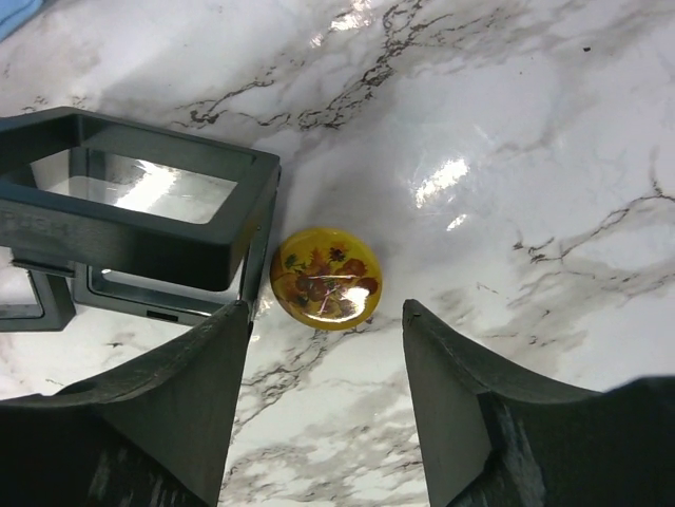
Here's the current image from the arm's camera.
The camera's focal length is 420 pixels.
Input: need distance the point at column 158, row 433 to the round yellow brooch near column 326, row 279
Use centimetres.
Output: They're about 9 centimeters apart.
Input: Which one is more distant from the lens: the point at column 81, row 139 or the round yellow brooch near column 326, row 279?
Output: Farther: the round yellow brooch near column 326, row 279
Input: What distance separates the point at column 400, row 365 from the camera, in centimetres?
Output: I'd estimate 18 centimeters.
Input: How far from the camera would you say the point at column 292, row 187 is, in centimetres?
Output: Maybe 15 centimeters.
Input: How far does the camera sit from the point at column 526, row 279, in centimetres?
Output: Its depth is about 17 centimeters.
